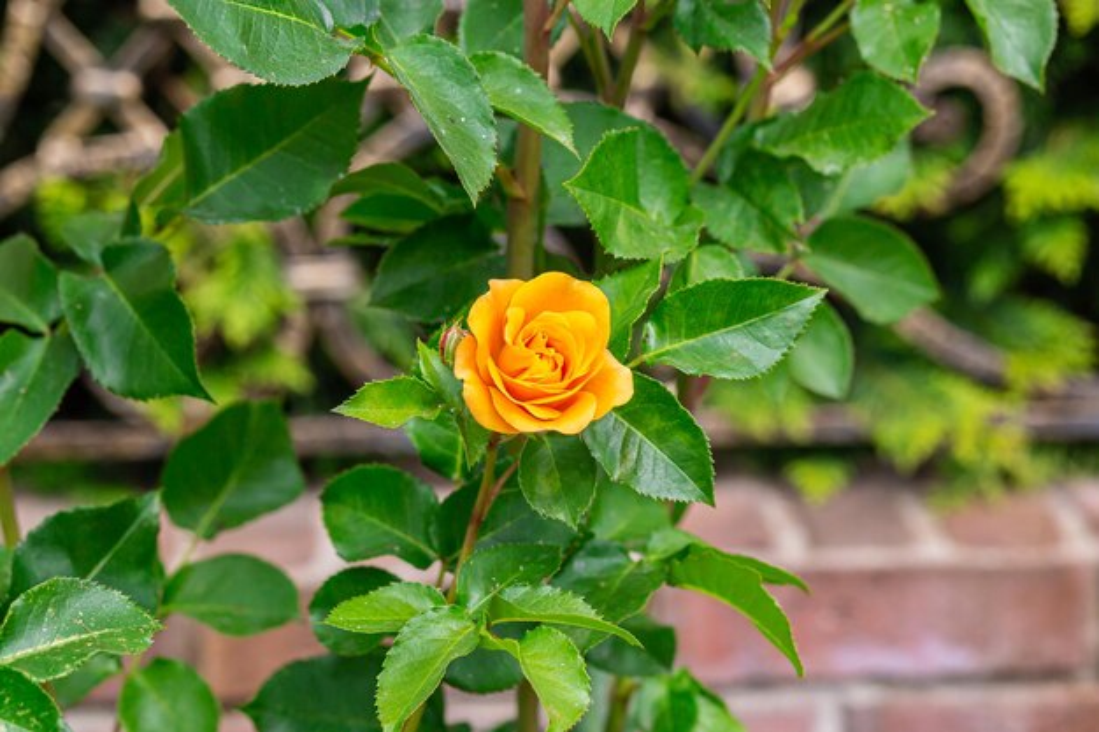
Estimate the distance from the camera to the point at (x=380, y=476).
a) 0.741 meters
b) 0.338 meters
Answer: a) 0.741 meters
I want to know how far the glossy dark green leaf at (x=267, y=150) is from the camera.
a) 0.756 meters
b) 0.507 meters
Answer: a) 0.756 meters
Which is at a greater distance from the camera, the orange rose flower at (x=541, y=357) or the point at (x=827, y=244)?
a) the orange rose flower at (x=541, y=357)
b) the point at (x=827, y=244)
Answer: b) the point at (x=827, y=244)
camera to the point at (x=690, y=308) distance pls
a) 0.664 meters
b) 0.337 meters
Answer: a) 0.664 meters
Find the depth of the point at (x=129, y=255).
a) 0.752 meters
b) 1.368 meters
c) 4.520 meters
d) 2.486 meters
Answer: a) 0.752 meters
